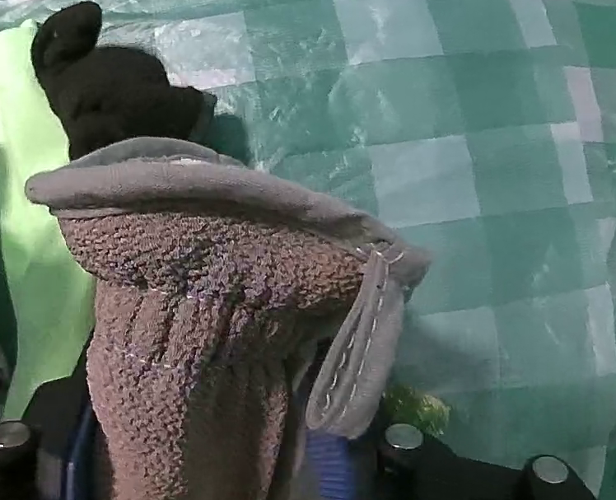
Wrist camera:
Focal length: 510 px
> When you look at this photo, can you tell me which of the two, point 100,58 or the grey-brown fuzzy cloth at 212,339, is positioned farther away from the camera that took it? Answer in JSON.
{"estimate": "point 100,58"}
> Under 9cm from the camera, point 228,150? Answer in JSON.
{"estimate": false}
> Which is nearer to the camera, would you say: point 153,474 or point 365,67? Answer in JSON.
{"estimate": "point 153,474"}
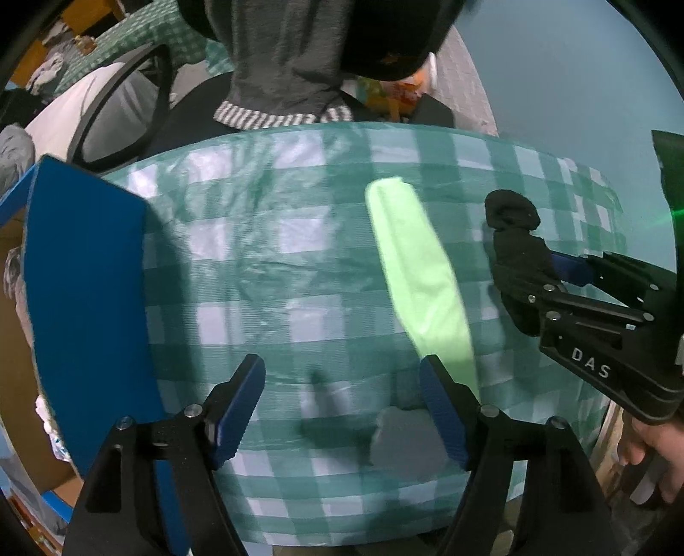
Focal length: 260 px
> Under 10cm from the camera, point 311,355? Answer in JSON.
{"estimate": false}
> Which is nearer to the camera, would you say: point 456,78 or point 326,407? Answer in JSON.
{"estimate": "point 326,407"}
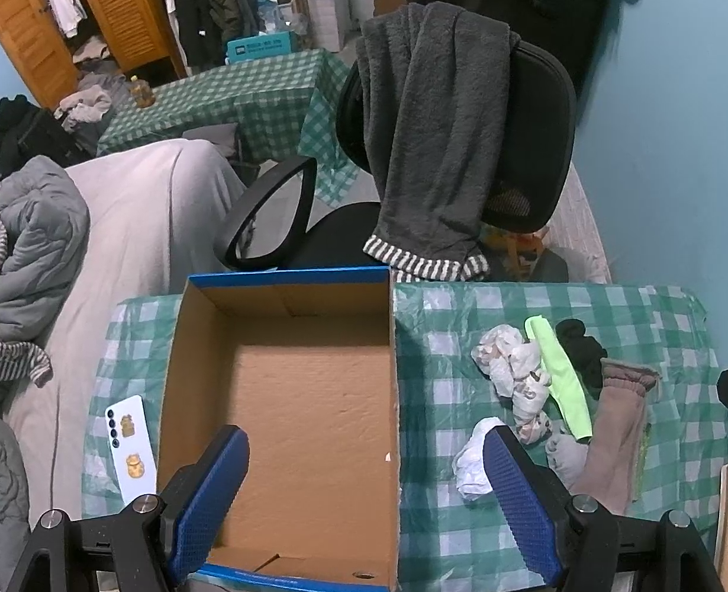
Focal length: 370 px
> Under 31cm from the camera, the checked tablecloth at 663,317? Answer in JSON.
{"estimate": false}
> Which is nearer to the camera, would you say: point 479,293 or the open cardboard box at 302,424? Answer in JSON.
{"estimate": "open cardboard box at 302,424"}
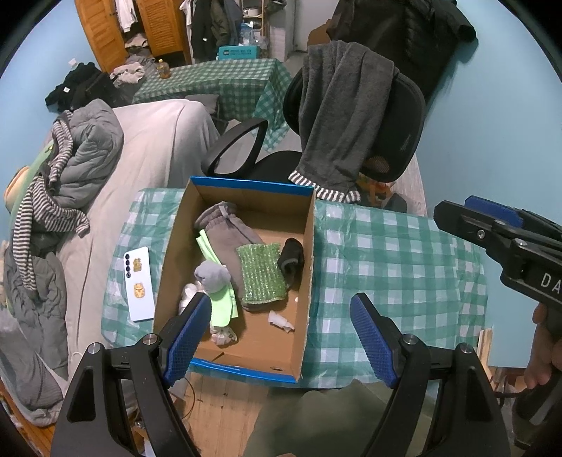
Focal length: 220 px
> Under 40cm from the camera, the bright green cloth at 221,306? Answer in JSON.
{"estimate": true}
> Which is nearer to the camera, would you say: the light grey balled sock at 211,276 or point 179,120? Answer in JSON.
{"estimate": "light grey balled sock at 211,276"}
